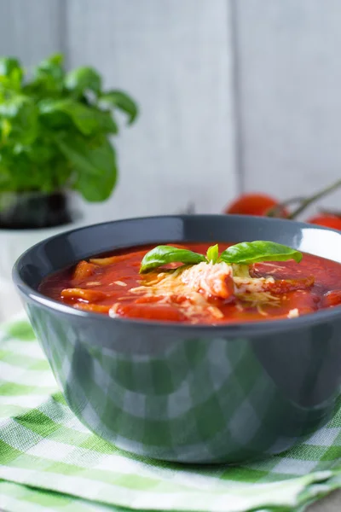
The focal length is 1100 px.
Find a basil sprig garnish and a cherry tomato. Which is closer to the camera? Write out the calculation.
Basil sprig garnish: pixel (227, 255), depth ≈ 48.1 cm
Cherry tomato: pixel (253, 205), depth ≈ 80.4 cm
Comparison: 48.1 < 80.4
Closer to the camera: basil sprig garnish
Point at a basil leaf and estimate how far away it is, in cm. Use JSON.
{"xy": [259, 253], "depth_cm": 47.3}
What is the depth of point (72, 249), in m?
0.54
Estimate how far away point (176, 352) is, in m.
0.41
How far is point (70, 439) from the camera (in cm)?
48.3
